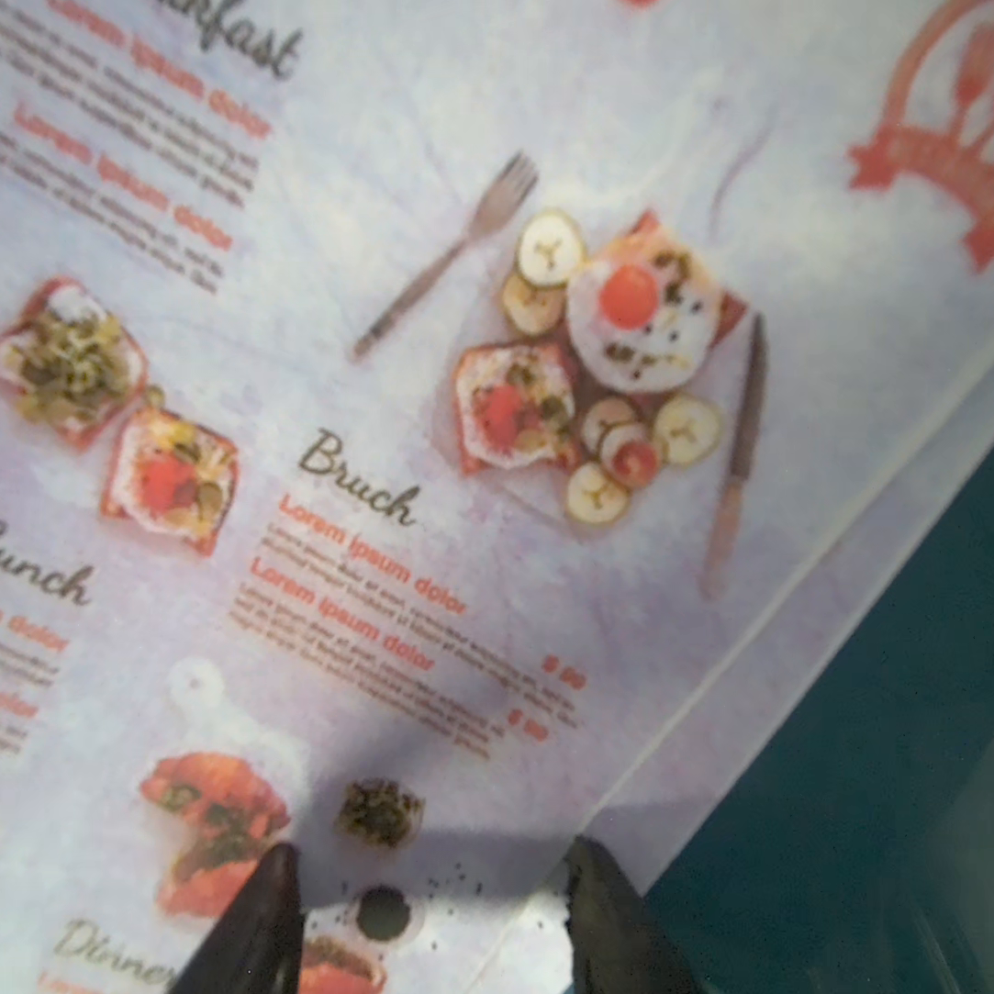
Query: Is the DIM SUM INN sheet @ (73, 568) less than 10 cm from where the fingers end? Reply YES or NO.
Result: YES
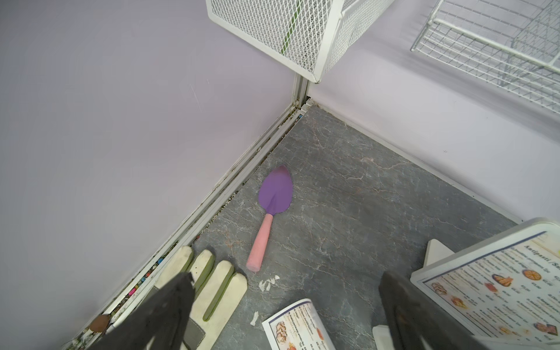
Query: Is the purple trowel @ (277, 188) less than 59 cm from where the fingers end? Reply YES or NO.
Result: YES
